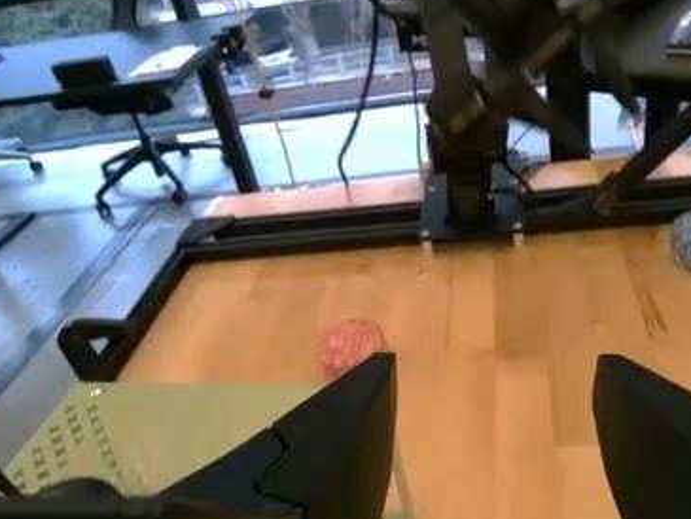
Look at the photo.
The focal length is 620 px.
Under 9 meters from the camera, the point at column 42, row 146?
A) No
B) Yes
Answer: B
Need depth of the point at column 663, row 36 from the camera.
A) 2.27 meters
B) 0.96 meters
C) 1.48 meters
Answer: B
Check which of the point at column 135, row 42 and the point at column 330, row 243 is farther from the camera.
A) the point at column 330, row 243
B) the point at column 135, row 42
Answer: B
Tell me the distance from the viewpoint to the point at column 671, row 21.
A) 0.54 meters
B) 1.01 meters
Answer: B
